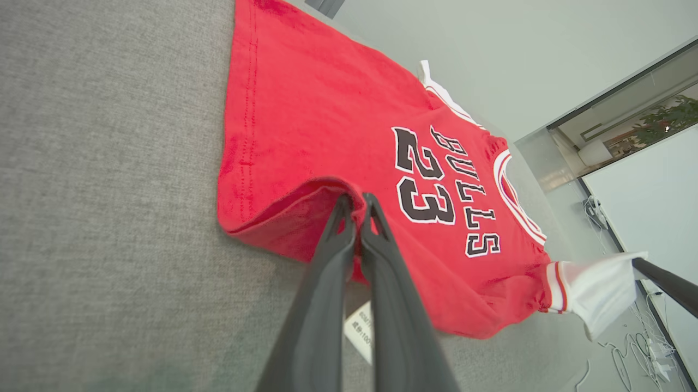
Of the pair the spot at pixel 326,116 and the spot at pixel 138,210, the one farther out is the spot at pixel 326,116.
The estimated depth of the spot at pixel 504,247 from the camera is 297 millimetres.
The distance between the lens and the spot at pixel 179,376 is 104 millimetres.
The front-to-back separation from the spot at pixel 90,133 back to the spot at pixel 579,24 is 578 millimetres.
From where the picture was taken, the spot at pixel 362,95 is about 259 millimetres away.
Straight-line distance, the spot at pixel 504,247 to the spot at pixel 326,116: 244 millimetres.
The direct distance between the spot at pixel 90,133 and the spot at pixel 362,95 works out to 204 millimetres.
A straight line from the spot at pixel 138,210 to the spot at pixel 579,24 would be 1035 millimetres long.
